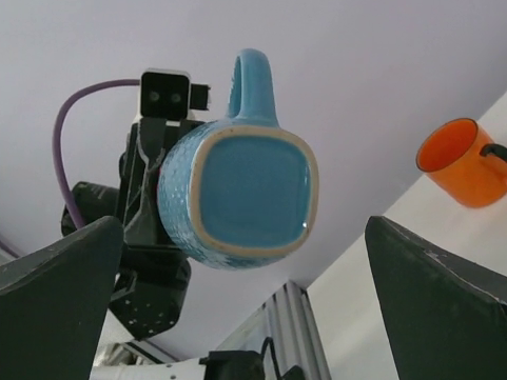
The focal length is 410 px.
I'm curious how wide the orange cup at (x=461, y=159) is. About 81 mm.
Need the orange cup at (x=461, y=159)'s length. Somewhere around 115 mm.
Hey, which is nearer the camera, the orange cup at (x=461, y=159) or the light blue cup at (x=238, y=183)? Pretty sure it's the light blue cup.
